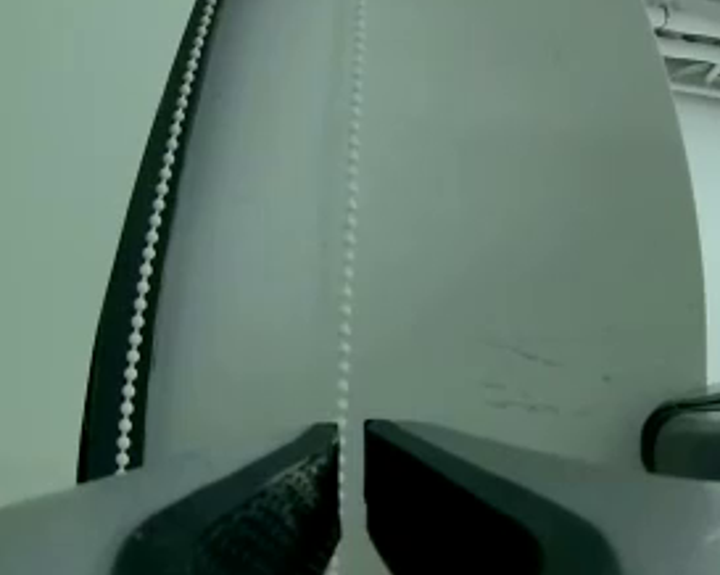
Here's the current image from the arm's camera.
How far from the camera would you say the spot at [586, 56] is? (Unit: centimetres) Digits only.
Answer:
15.2
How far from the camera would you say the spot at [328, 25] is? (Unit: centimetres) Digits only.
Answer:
16.2
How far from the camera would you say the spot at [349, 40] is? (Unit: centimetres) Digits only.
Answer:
15.9
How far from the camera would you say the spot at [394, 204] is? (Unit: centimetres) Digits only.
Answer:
15.3
